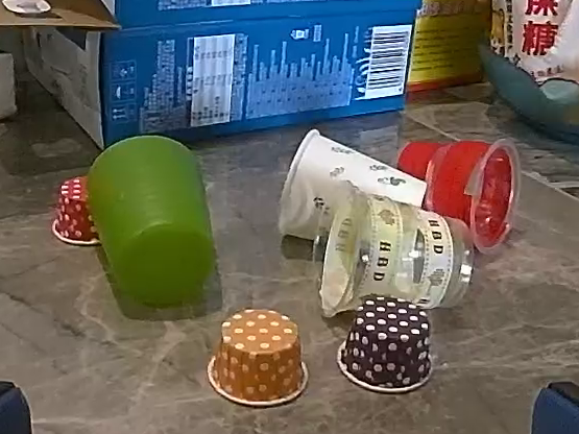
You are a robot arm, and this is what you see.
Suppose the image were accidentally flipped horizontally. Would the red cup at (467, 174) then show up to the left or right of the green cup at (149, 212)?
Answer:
left
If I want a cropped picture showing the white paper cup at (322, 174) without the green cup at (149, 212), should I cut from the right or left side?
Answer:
left
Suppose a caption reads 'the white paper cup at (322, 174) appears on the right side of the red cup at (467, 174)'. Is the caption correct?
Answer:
no
